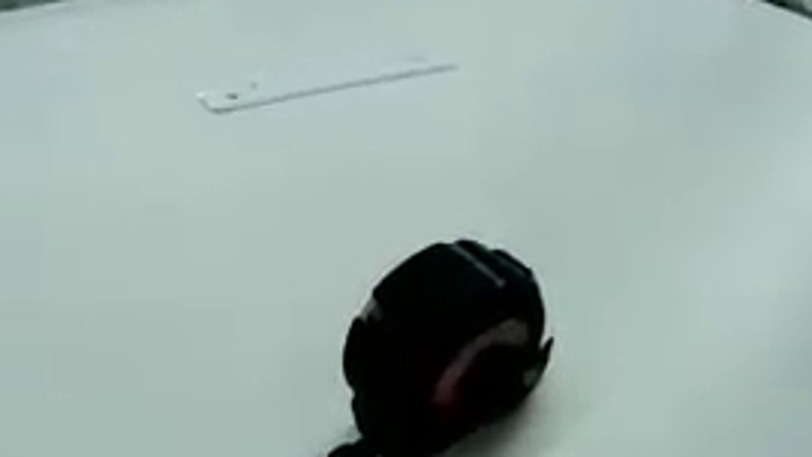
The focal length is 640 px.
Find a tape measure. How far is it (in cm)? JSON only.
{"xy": [446, 344], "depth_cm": 23.1}
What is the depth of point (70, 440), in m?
0.232
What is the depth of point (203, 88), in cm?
59.9
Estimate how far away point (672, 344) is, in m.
0.339
